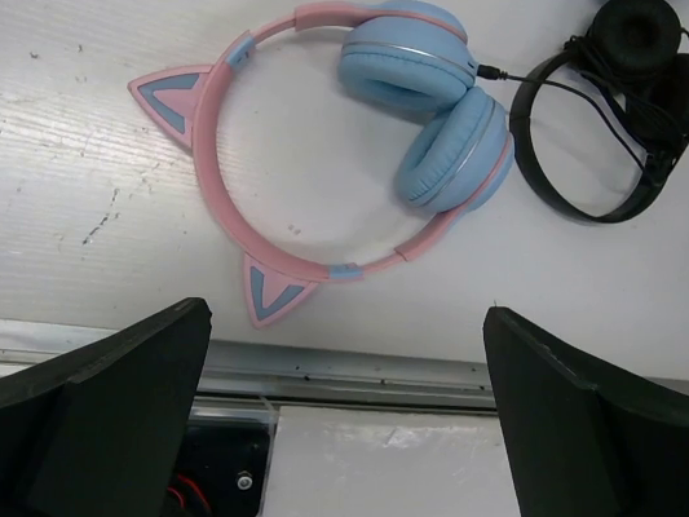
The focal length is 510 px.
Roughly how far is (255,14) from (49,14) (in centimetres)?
12.3

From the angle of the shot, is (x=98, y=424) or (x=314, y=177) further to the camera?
(x=314, y=177)

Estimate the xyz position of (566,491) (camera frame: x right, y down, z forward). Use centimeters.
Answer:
(4.0, 4.2, 8.9)

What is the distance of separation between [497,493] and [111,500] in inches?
15.76

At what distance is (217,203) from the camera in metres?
0.32

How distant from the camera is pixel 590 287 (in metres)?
0.44

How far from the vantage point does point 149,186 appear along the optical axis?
332 mm

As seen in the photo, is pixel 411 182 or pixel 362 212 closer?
pixel 411 182

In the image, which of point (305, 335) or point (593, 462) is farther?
point (305, 335)

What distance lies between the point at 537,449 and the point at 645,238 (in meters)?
0.42

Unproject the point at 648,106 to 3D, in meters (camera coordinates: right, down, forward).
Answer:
(0.245, -0.123, 0.396)

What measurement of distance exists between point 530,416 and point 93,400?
87 millimetres

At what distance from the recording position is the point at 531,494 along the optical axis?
0.11 metres

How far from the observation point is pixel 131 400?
4.13 inches

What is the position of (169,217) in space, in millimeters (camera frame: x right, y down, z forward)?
(-114, -27, 338)

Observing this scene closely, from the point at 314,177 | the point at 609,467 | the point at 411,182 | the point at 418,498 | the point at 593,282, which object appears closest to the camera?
the point at 609,467

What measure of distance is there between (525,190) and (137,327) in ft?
1.17

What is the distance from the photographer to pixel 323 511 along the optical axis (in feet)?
1.25

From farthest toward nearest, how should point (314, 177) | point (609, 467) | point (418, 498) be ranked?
1. point (418, 498)
2. point (314, 177)
3. point (609, 467)

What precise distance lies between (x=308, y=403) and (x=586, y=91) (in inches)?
13.49

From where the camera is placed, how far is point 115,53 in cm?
31.9

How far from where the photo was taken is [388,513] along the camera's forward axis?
0.40 metres

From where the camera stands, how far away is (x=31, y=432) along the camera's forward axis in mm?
74
